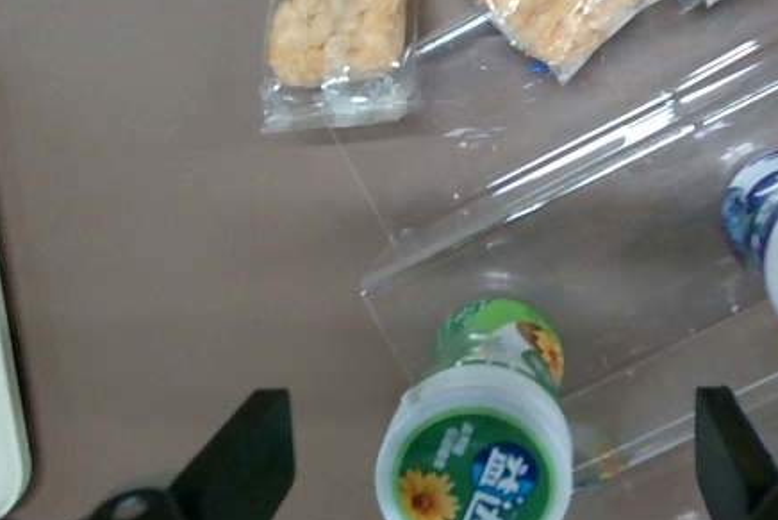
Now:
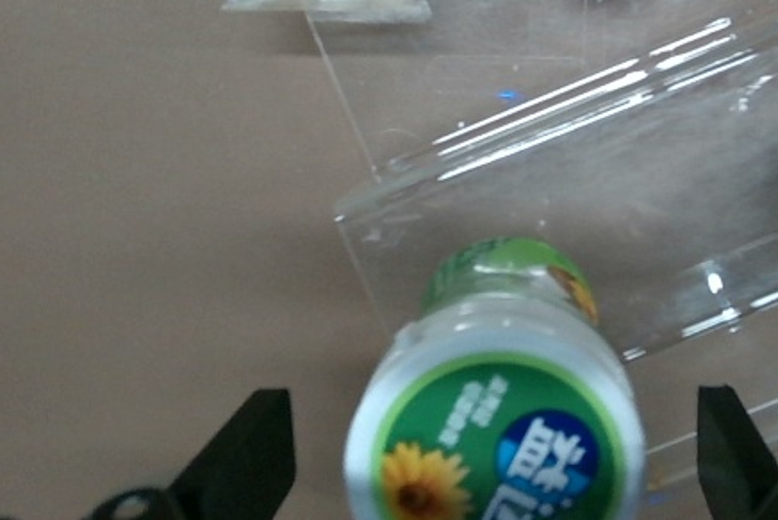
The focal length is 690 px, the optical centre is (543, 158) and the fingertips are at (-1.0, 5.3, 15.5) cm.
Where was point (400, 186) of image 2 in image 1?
[408, 264]
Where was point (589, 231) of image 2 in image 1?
[555, 285]
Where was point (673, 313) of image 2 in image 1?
[622, 344]
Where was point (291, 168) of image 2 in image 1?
[326, 238]
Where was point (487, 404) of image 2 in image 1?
[461, 441]
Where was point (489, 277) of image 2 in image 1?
[470, 342]
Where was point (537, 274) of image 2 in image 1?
[507, 333]
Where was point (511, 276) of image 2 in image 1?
[484, 341]
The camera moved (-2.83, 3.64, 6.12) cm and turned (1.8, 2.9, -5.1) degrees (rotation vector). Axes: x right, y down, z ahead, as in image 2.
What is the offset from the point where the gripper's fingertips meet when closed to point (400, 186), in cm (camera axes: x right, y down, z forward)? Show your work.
In image 1: (408, 264)
Lens distortion: small
Corrected for the turn = (408, 264) rotated by (-1.8, -2.9, 5.1) degrees = (361, 273)
Shift in y = 273 - 186 = 87 px
Pixels from centre = 273 - 158 = 115 px
Depth = (focal length * move down - pixels from centre * move ahead) / shift = (690 * 3.64 - 115 * 6.12) / 87 = (2511.6 - 703.8) / 87 = 1807.8 / 87 = 20.8 cm
Right of the camera = (x - centre x) * depth / focal length = (400 - 543) * 20.8 / 690 = -4.3 cm
Down from the camera = (y - centre y) * depth / focal length = (186 - 158) * 20.8 / 690 = 0.8 cm
Offset = (right, down, depth) - fingertips = (-4.3, 0.8, 20.8) - (-1.0, 5.3, 15.5) = (-3.3, -4.5, 5.3) cm
Between the fingers? no
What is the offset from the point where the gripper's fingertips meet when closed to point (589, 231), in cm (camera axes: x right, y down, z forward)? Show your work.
In image 1: (555, 285)
Lens distortion: small
Corrected for the turn = (555, 285) rotated by (-1.8, -2.9, 5.1) degrees = (508, 307)
Shift in x = 508 - 589 = -81 px
Pixels from centre = 508 - 543 = -35 px
Depth = (focal length * move right - pixels from centre * move ahead) / shift = (690 * (-2.83) - (-35) * 6.12) / (-81) = (-1952.7 - (-214.2)) / (-81) = -1738.5 / (-81) = 21.5 cm
Right of the camera = (x - centre x) * depth / focal length = (589 - 543) * 21.5 / 690 = 1.4 cm
Down from the camera = (y - centre y) * depth / focal length = (231 - 158) * 21.5 / 690 = 2.3 cm
Offset = (right, down, depth) - fingertips = (1.4, 2.3, 21.5) - (-1.0, 5.3, 15.5) = (2.4, -3.0, 6.0) cm
Between the fingers? no
